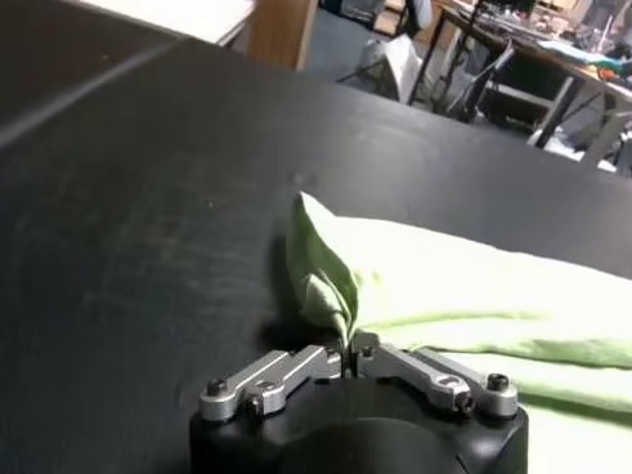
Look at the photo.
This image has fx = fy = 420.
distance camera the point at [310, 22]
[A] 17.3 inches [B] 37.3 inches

B

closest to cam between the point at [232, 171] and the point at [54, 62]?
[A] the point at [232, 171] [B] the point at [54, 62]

A

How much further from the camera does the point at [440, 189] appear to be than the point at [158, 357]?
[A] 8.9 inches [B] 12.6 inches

A

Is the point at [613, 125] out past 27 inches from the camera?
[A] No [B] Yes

B

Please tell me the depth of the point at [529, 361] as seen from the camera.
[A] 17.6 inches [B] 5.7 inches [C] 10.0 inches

C

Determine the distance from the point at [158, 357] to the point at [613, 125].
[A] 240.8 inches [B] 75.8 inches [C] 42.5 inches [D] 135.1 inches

B

